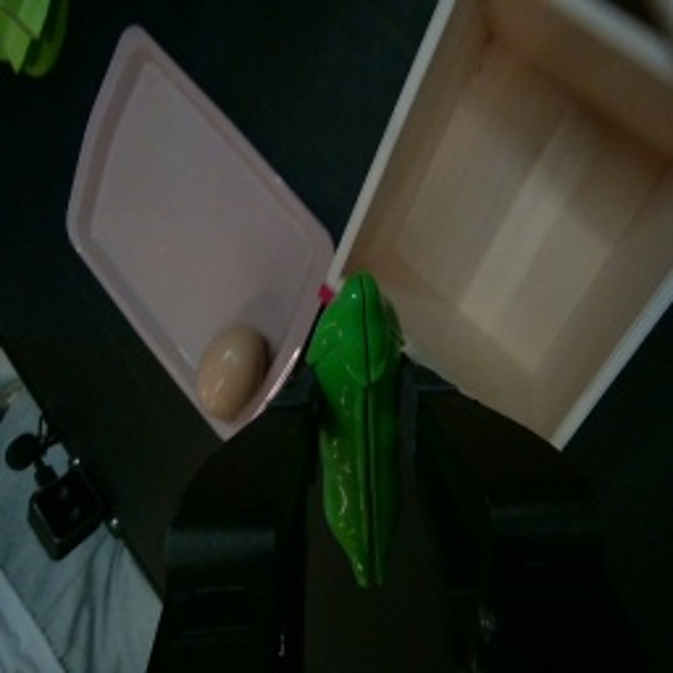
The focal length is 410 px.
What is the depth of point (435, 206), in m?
0.253
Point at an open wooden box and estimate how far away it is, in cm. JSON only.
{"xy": [540, 201], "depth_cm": 23.0}
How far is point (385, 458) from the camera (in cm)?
12.1
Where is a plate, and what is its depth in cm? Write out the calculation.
Position in the image: (172, 185)
Endpoints: (92, 108), (294, 360)
Apparent span = sqrt((294 - 92)**2 + (360 - 108)**2) = 323 px
Actual span ~ 23.7 cm
Depth = focal length * actual span / apparent span = 410 * 23.7 / 323 = 30.1 cm
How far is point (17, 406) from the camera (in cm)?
44.0
